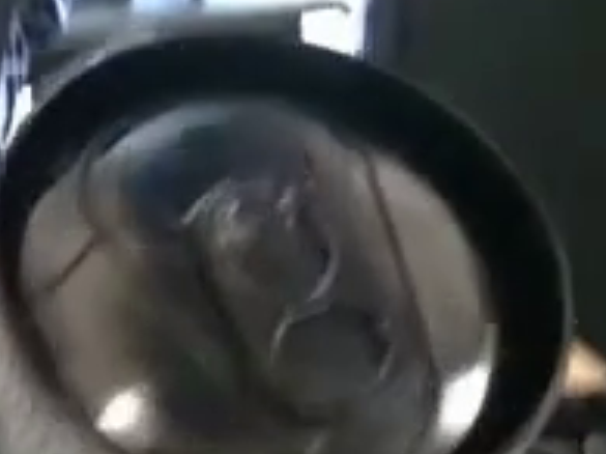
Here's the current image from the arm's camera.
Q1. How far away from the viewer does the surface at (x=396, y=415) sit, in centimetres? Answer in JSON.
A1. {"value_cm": 11.1}

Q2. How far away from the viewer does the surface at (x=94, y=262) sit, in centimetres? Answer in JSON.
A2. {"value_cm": 11.1}

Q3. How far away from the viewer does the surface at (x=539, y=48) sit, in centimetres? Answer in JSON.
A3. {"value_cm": 77.1}

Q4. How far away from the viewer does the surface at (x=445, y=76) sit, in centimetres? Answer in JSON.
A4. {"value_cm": 76.1}

